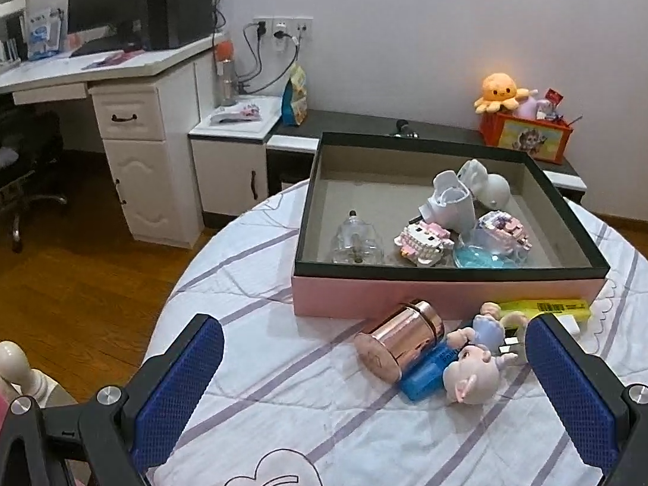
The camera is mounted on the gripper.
- true length of the rose-gold can: 66 millimetres
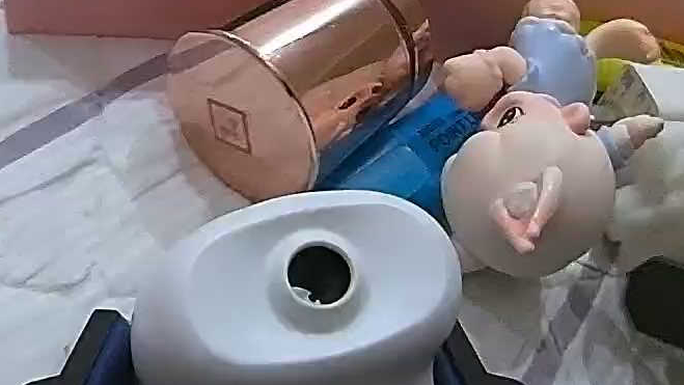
- true length of the rose-gold cylinder: 64 millimetres
